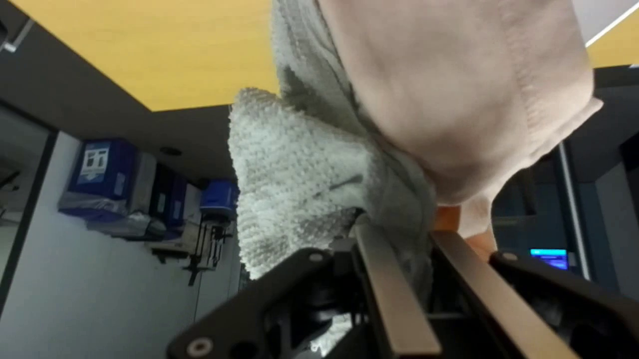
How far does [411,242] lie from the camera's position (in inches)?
5.26

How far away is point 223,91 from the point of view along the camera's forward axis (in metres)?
0.928

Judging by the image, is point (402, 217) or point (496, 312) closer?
point (496, 312)

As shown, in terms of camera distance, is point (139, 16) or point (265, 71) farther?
point (265, 71)

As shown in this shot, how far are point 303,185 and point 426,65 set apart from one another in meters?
0.063

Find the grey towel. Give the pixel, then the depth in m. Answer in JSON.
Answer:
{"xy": [299, 169], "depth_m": 0.142}

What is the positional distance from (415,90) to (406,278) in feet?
0.228

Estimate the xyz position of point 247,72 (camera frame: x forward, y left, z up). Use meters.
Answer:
(0.841, 0.170, 0.251)

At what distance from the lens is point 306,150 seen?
0.140m

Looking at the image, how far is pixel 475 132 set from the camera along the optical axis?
133 millimetres

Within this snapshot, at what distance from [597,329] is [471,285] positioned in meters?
0.036

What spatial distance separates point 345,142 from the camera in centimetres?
13.5

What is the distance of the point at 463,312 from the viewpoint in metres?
0.103

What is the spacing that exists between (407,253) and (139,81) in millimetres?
959

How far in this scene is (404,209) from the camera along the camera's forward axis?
0.132m

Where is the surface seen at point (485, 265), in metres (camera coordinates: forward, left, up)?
(0.109, -0.049, -0.025)

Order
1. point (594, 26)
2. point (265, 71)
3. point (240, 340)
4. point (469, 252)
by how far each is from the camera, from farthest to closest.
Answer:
1. point (265, 71)
2. point (594, 26)
3. point (469, 252)
4. point (240, 340)

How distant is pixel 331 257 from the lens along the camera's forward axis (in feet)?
0.394
